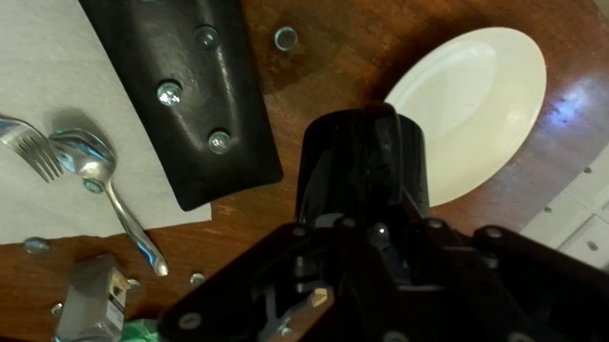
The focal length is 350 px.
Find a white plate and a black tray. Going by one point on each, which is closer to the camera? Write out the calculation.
White plate: at (469, 116), depth ≈ 40.4 cm
Black tray: at (191, 118), depth ≈ 28.3 cm
Comparison: 28.3 < 40.4
Closer to the camera: black tray
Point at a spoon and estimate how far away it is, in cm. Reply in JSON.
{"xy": [88, 159], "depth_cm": 28.3}
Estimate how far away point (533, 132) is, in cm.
47.3
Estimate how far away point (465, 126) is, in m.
0.41
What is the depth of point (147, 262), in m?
0.39
